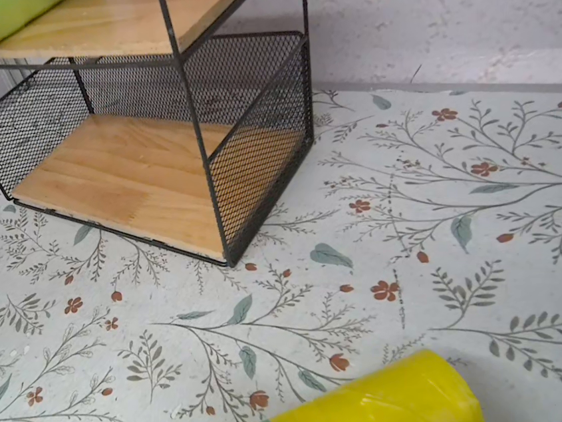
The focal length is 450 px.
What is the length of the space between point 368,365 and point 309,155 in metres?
0.214

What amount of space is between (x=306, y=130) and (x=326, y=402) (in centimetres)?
27.5

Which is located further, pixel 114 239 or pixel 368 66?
pixel 368 66

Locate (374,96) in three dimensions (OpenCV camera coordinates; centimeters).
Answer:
(8.3, -10.3, 51.0)

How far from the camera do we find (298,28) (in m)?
0.565

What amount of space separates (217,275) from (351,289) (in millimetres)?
98

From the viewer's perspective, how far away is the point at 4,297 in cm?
35.7

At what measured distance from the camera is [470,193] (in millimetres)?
394

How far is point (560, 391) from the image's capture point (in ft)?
0.906

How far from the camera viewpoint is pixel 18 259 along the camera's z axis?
0.395 metres

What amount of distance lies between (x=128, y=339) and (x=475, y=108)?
1.162 ft

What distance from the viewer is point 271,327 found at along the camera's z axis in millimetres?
317

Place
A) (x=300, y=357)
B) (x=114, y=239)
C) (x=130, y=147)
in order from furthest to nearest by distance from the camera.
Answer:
(x=130, y=147) > (x=114, y=239) > (x=300, y=357)

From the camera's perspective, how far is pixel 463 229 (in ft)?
1.205

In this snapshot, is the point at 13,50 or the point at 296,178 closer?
the point at 13,50

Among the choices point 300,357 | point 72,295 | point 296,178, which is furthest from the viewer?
point 296,178

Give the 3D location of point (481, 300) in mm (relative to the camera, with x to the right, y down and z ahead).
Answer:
(117, 54, 322)

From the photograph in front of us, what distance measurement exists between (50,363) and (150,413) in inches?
3.88

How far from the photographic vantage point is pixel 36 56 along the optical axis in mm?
304

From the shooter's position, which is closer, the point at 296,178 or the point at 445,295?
the point at 445,295

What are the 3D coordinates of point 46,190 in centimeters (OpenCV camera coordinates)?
(-25.7, -2.5, 45.3)

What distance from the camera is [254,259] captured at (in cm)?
36.5

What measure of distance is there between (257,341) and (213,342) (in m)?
0.030
